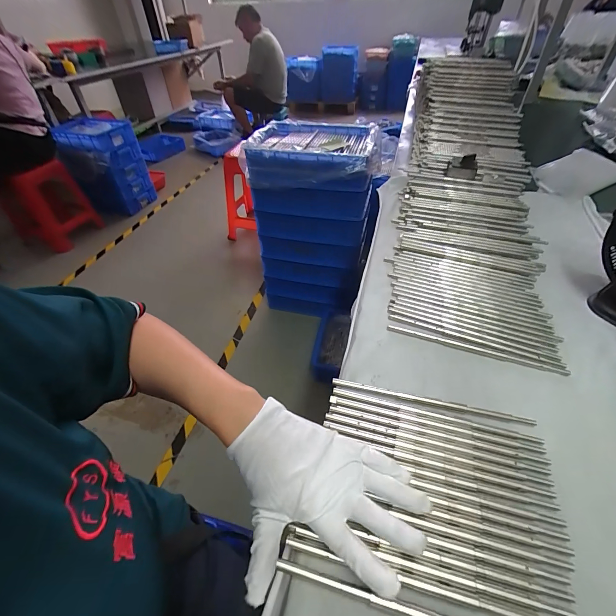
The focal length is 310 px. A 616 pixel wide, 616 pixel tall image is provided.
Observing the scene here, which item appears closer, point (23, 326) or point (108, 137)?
point (23, 326)

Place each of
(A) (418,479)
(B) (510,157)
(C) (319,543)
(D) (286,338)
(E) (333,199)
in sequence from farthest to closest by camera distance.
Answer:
1. (D) (286,338)
2. (E) (333,199)
3. (B) (510,157)
4. (A) (418,479)
5. (C) (319,543)

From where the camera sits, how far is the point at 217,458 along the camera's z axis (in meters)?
1.07

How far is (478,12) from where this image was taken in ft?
6.38

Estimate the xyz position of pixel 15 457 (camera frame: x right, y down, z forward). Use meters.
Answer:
(-0.162, 0.083, 0.173)

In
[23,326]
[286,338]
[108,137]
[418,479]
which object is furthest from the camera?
[108,137]

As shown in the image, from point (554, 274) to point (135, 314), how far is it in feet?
1.98

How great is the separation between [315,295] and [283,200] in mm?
438

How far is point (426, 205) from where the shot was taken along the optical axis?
615 mm

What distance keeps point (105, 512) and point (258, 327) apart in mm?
1337

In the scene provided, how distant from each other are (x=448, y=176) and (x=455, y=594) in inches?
25.43

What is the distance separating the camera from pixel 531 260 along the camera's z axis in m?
0.51

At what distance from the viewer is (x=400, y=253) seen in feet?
1.74

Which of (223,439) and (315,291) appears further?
(315,291)

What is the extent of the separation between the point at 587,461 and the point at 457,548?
0.16 metres

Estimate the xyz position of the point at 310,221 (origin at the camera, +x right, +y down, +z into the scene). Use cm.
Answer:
(0.9, -30.5, 111.0)

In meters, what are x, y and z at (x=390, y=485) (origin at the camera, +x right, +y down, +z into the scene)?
(0.072, 0.154, 0.271)

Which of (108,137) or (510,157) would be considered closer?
(510,157)

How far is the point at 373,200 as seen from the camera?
3.365ft

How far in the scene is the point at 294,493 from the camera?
0.25 metres

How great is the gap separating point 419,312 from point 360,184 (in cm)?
66.7

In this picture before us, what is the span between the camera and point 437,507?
26.9 cm

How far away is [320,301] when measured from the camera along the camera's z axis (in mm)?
1379
